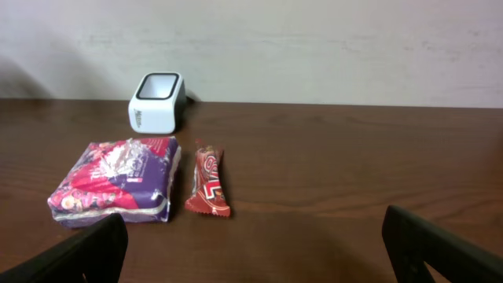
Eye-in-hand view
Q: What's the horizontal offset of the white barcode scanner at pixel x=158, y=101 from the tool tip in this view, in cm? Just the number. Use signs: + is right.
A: -16.7
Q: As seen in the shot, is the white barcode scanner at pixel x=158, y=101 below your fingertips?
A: no
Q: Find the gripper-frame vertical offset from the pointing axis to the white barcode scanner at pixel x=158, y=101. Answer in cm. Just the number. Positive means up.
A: -5.6
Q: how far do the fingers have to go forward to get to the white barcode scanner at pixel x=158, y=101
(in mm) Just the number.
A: 374
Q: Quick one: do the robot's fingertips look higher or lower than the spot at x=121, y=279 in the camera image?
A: higher
